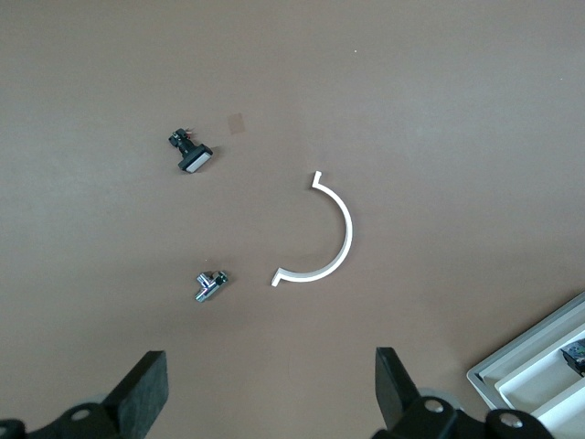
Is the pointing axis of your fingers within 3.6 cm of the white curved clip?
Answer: no
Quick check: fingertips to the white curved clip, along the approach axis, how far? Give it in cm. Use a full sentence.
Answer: The forward distance from the fingertips along the tool axis to the white curved clip is 40.9 cm.
